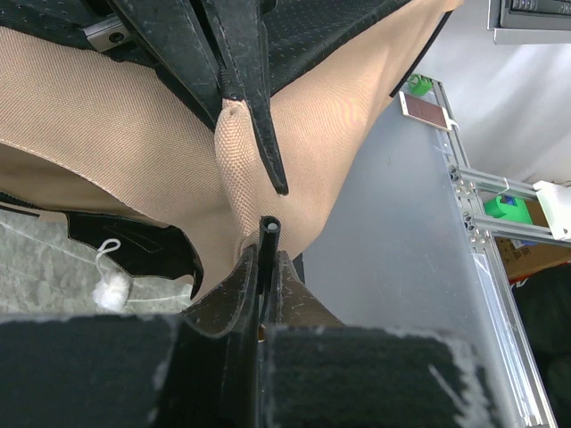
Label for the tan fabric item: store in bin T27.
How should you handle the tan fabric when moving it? Grip it firmly but gently, and pull slowly so it doesn't snag or tear.
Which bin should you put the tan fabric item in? You should put it in bin T27.
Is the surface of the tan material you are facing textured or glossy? Textured
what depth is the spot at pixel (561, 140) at about 1312 mm
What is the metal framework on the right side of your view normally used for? It is normally used as a structure to support or mount other things.
